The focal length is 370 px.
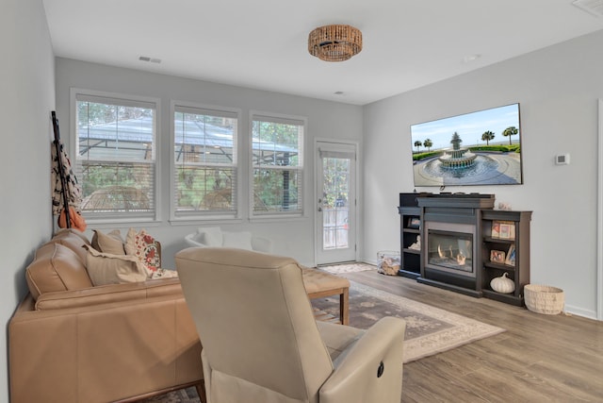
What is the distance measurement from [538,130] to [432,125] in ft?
4.59

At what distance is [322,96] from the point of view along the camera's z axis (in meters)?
5.89

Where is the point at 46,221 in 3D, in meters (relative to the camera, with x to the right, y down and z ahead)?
(-2.16, 0.17, 3.12)

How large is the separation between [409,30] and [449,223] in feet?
7.86

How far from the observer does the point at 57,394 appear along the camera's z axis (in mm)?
1628

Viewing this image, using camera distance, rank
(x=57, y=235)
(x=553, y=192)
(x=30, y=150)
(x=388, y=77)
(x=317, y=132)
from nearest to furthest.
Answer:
(x=30, y=150), (x=57, y=235), (x=553, y=192), (x=388, y=77), (x=317, y=132)

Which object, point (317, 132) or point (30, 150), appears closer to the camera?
point (30, 150)

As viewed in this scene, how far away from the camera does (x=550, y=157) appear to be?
388cm

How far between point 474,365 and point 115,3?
12.8ft

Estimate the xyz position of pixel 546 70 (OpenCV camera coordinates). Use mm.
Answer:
(2614, -1395, 3916)

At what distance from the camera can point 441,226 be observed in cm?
480

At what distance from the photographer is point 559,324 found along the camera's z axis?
3.39 m

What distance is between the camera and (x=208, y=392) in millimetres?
1570

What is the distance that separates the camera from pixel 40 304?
1.64 metres

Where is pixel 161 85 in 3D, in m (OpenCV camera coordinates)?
(-1.80, -1.49, 4.74)

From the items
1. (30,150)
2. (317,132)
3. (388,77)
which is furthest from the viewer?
(317,132)

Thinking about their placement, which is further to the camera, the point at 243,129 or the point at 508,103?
the point at 243,129

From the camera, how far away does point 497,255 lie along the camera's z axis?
14.0ft

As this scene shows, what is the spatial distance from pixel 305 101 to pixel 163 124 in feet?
7.39

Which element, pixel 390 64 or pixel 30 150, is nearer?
pixel 30 150

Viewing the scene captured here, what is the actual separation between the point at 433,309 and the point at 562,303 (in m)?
1.21

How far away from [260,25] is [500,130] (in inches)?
117

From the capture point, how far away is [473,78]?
183 inches
